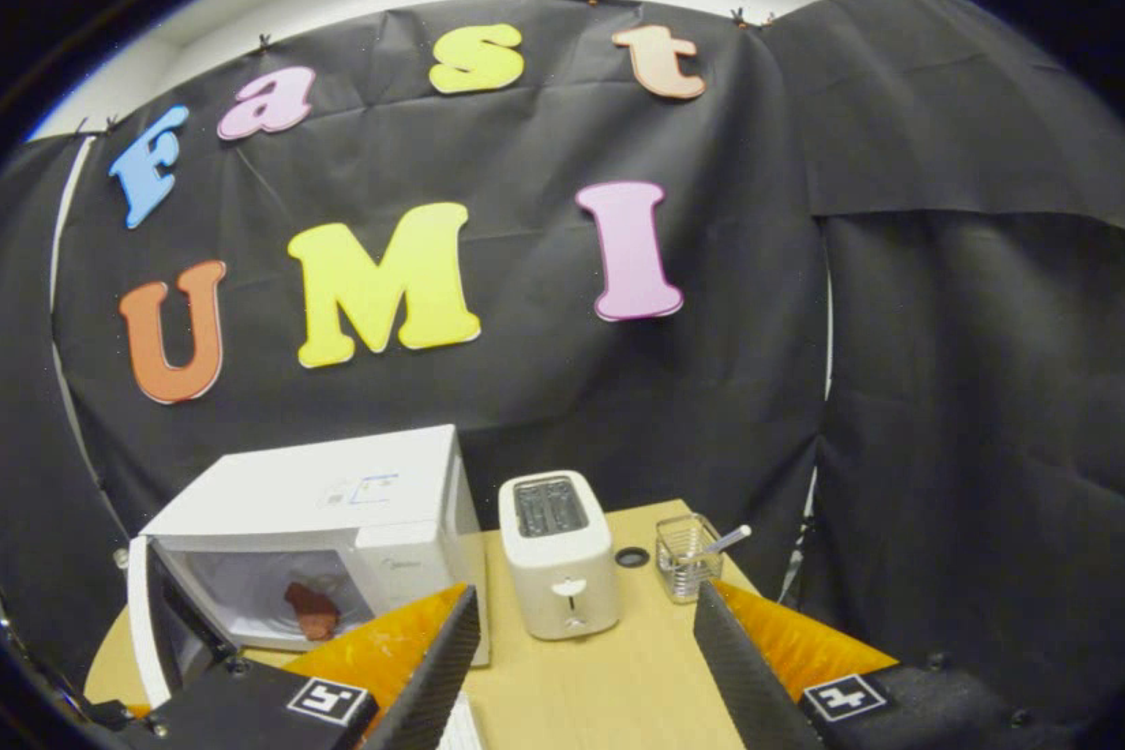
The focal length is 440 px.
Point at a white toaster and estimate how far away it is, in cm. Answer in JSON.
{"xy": [559, 557], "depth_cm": 44.8}
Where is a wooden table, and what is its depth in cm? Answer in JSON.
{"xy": [621, 726], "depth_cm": 34.8}
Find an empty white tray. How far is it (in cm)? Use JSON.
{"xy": [462, 746], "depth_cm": 31.5}
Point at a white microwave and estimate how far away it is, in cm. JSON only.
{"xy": [333, 499], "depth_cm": 41.7}
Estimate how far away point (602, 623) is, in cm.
48.5
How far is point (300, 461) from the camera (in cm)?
53.5
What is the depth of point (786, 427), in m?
0.917
